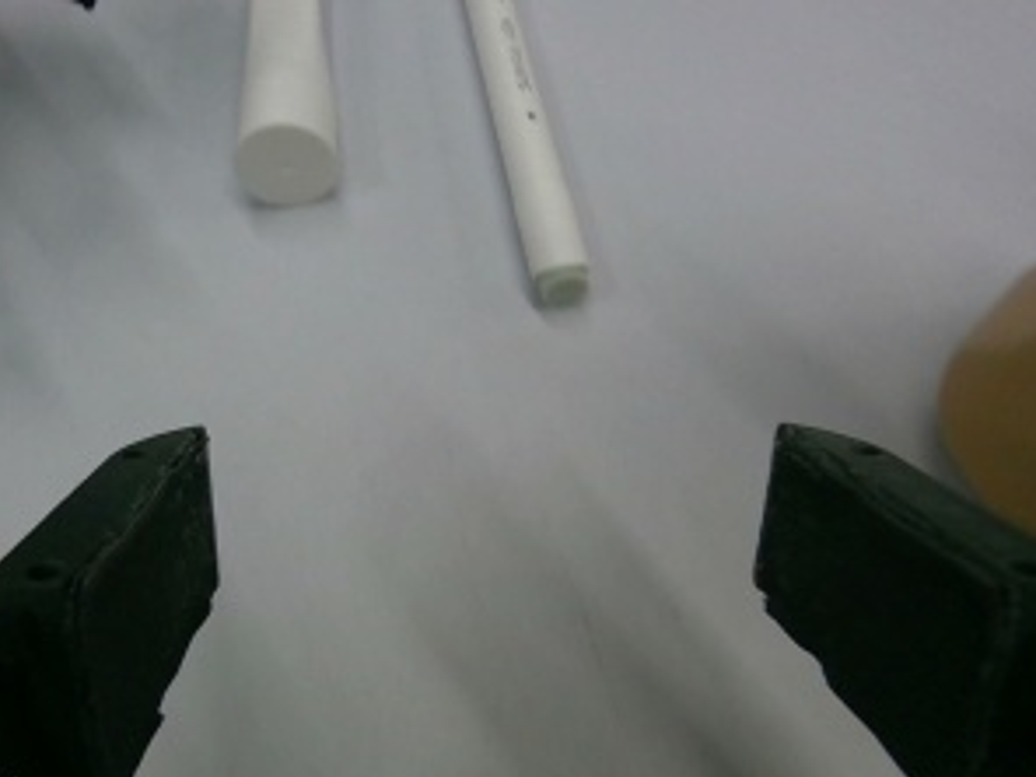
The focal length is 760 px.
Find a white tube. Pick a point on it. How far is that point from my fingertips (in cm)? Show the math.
Where the fingertips would meet: pixel (478, 478), depth ≈ 11.2 cm
White tube: pixel (288, 113), depth ≈ 17.0 cm
Ahead = object depth − fingertip depth = 17.0 − 11.2 = 5.8 cm
Right of the fingertips ≈ -3.8 cm
Down from the fingertips ≈ -7.7 cm
Straight-line distance = √(ahead² + right² + down²) = √(5.8² + (-3.8)² + (-7.7)²) = 10.4 cm
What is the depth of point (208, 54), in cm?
22.2
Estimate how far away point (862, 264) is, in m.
0.161
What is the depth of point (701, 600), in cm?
13.2
